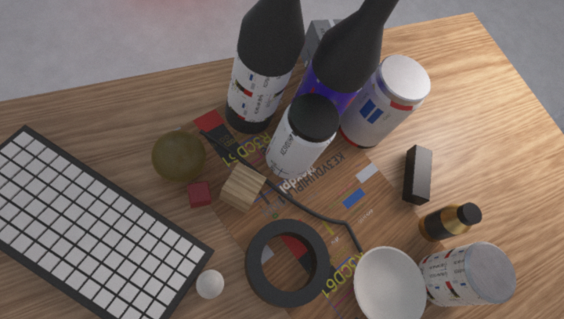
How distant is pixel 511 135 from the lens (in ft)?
2.293

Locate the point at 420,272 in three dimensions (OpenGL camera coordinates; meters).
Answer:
(0.198, -0.161, -0.508)

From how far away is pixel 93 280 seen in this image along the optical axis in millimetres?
417

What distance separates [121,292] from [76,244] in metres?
0.080

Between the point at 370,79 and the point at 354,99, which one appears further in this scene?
the point at 354,99

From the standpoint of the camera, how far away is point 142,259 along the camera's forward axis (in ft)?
1.428

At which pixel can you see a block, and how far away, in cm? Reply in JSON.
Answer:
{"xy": [417, 175], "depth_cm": 56.6}

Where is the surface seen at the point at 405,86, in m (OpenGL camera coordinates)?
(0.166, 0.098, -0.472)

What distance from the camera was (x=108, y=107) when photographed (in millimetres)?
520

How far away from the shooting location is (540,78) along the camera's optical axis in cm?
188.9

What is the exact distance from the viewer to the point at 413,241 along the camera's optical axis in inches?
21.67

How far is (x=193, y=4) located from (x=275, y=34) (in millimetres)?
1313

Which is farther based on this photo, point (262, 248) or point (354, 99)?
point (354, 99)

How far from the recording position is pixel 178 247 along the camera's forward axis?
0.451 metres

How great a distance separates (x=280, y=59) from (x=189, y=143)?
0.159 m

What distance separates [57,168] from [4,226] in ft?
0.278

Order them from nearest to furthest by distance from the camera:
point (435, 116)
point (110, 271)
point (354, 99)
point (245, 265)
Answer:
point (110, 271)
point (245, 265)
point (354, 99)
point (435, 116)

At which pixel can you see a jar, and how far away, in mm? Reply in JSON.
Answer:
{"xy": [302, 135], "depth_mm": 422}

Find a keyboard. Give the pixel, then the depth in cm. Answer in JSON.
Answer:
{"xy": [80, 233], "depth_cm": 43.1}

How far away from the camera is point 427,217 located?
54.8 centimetres
